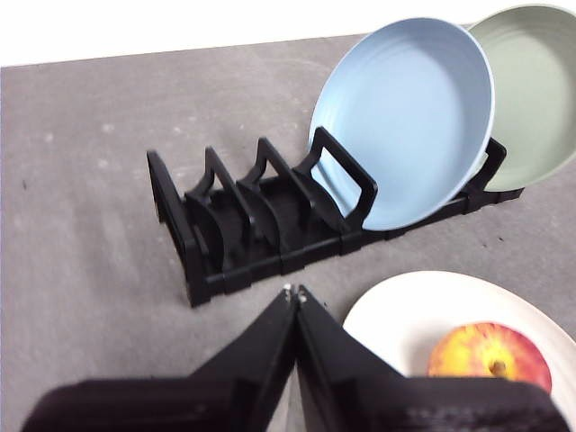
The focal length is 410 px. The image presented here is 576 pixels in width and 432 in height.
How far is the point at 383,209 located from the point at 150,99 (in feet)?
1.22

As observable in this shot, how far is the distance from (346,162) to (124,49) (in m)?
0.47

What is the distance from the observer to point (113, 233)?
1.277ft

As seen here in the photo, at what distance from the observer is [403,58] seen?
1.333 ft

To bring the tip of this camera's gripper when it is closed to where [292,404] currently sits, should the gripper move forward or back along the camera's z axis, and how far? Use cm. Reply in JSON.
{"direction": "forward", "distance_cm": 16.0}

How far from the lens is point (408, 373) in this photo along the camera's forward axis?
31.5 cm

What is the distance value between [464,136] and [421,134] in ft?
0.15

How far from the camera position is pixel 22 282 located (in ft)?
1.11

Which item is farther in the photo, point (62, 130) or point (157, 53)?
point (157, 53)

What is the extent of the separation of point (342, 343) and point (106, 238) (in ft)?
1.13

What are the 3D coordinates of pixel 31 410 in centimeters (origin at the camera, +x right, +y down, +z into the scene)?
(-17.5, 12.9, 27.0)

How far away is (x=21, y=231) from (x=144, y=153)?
0.16 m

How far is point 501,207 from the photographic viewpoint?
48.1cm

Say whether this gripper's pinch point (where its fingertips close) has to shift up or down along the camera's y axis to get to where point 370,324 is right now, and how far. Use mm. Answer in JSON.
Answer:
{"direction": "down", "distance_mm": 61}

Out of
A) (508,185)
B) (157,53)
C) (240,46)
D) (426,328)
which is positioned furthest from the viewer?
(240,46)

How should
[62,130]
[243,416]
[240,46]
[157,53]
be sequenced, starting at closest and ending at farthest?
1. [243,416]
2. [62,130]
3. [157,53]
4. [240,46]

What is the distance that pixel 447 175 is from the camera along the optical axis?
1.147 feet

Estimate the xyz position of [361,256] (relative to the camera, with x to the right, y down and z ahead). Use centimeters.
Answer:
(6.6, 4.0, 40.4)

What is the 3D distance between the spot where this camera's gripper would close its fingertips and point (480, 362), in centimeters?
19.8

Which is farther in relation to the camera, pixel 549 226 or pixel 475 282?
pixel 549 226

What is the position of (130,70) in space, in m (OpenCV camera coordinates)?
(-0.250, -0.223, 0.627)

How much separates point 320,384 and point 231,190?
0.885 feet

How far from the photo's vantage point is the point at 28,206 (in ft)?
1.32

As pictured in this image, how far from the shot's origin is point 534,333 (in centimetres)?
33.6

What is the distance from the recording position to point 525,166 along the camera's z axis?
0.44 m

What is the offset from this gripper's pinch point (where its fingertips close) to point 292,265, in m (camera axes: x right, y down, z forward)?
(-0.003, 0.018, 0.243)

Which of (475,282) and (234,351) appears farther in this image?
(475,282)
